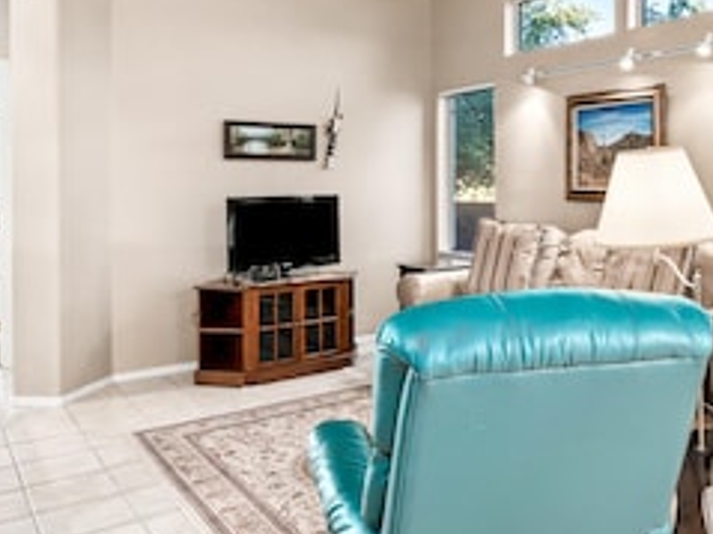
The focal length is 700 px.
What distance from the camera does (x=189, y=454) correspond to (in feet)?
12.2

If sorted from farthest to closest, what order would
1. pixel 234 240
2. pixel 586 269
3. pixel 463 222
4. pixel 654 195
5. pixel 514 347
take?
1. pixel 463 222
2. pixel 234 240
3. pixel 586 269
4. pixel 654 195
5. pixel 514 347

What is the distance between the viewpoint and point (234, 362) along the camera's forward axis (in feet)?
16.5

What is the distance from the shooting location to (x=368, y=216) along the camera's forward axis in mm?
5956

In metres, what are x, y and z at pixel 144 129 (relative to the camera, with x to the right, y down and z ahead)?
(-1.41, -0.98, 4.99)

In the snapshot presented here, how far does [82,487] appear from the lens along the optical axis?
11.3 feet

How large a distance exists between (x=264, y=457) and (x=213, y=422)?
2.23 ft

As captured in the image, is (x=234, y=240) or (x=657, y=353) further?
(x=234, y=240)

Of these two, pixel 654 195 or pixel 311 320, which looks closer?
pixel 654 195

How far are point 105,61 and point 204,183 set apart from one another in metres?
1.05

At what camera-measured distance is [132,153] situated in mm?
4972

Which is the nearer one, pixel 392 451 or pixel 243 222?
pixel 392 451

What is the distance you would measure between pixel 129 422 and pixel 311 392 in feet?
3.56

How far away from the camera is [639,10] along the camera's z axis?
4255 millimetres

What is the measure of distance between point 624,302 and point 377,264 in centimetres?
468

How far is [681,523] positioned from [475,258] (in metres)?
3.16

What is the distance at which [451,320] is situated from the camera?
1.27 meters

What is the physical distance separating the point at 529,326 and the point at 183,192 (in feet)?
13.9

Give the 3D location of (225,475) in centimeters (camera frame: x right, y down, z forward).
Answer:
(-56, 92, 346)

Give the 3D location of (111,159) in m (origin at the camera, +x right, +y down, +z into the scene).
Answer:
(-1.59, -0.76, 4.91)

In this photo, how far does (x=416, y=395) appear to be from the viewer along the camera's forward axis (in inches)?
50.1

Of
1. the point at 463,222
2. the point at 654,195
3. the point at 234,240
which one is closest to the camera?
the point at 654,195

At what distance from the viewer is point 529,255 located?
4532 millimetres
